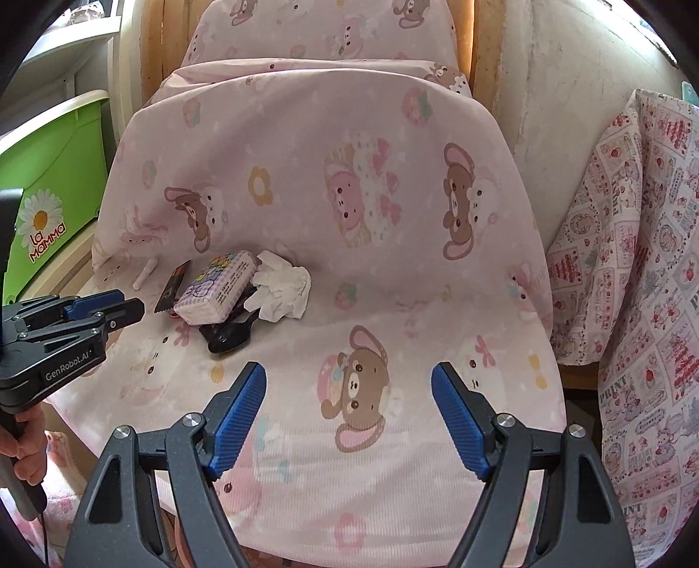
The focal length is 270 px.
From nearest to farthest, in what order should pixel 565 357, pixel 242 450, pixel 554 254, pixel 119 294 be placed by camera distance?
pixel 242 450
pixel 119 294
pixel 565 357
pixel 554 254

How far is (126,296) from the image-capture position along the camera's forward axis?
238 millimetres

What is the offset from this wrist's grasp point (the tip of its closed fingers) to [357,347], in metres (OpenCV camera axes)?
(0.005, 0.005, 0.079)

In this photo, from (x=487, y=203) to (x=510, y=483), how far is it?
8.61 inches

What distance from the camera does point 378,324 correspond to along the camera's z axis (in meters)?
0.224

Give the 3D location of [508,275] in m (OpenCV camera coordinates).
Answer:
(0.164, -0.020, 0.243)

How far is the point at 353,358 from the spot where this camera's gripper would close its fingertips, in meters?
0.072

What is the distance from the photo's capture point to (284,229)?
0.776 feet

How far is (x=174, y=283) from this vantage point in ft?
0.745

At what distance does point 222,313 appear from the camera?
0.199 metres

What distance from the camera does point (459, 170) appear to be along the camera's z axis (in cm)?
18.8

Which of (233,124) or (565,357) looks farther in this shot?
(565,357)

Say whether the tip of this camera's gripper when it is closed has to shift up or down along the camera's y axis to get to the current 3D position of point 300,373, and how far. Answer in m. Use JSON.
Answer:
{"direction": "down", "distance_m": 0.021}

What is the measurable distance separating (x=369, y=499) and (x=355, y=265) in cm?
18.6

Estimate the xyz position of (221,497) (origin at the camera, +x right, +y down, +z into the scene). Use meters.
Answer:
(-0.078, 0.124, 0.116)

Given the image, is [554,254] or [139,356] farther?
[554,254]

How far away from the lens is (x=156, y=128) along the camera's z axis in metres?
0.179

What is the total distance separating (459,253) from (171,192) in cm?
27.4

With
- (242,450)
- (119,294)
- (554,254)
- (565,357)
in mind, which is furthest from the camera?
(554,254)

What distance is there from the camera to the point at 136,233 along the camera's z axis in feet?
0.766

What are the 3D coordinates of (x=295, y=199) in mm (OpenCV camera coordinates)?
(-45, -81, 215)

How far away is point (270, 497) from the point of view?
121mm

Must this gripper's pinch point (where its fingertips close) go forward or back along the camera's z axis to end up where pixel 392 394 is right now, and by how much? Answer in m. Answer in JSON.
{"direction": "forward", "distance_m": 0.049}

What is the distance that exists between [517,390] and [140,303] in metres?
0.307

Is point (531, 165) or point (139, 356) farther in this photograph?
point (531, 165)

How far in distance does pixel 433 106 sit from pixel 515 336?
0.208 metres

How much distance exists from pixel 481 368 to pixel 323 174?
7.84 inches
